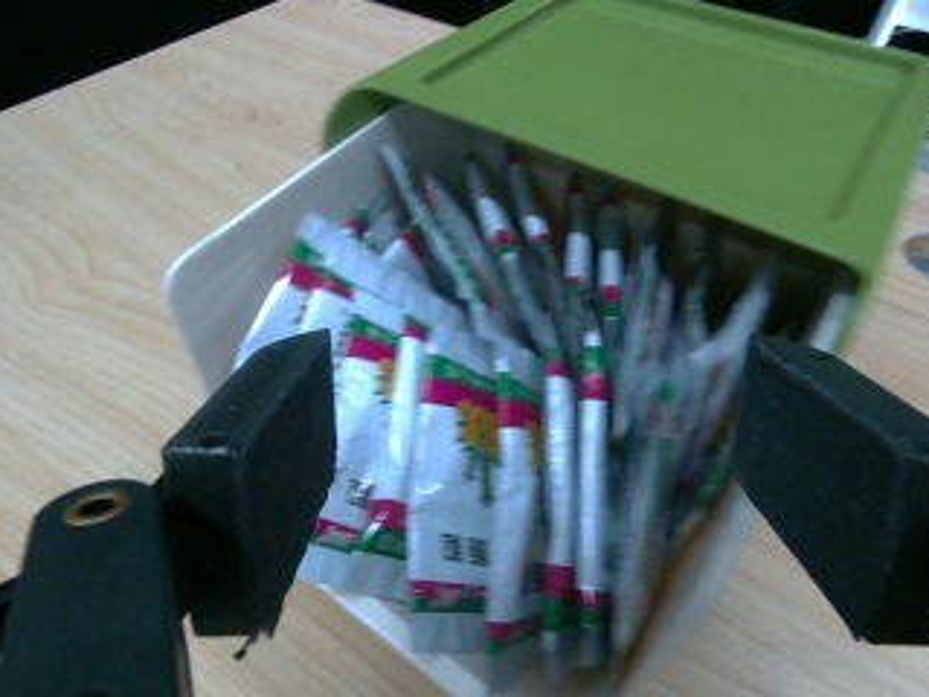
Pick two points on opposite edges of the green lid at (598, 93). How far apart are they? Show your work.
True size ≈ 13.7 cm
Edge pixels: (428, 49), (908, 174)
Apparent size = √((908 - 428)² + (174 - 49)²) = 496 px
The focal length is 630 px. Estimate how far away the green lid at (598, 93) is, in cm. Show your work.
Depth = focal length × true size / apparent size = 630 × 13.7 / 496 = 17.4 cm
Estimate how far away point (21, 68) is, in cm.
61.2
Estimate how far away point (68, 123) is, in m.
0.427
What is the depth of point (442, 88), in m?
0.186
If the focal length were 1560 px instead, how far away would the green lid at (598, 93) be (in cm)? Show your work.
Depth = focal length × true size / apparent size = 1560 × 13.7 / 496 = 43.1 cm
